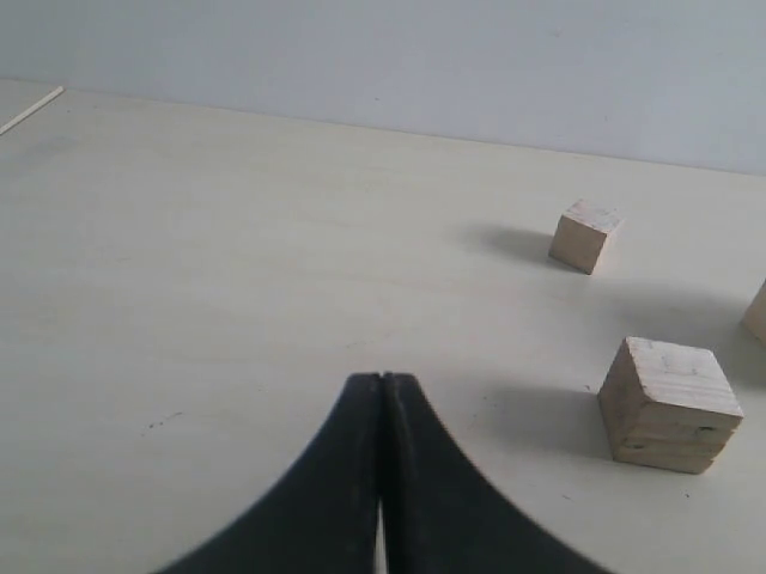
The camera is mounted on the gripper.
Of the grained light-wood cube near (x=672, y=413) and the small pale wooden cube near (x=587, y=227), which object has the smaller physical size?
the small pale wooden cube
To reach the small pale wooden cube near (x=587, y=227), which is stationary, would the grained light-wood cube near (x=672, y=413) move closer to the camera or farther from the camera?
farther
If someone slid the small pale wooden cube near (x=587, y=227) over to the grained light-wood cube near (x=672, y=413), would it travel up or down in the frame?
down
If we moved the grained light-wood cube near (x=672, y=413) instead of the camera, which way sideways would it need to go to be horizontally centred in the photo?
left
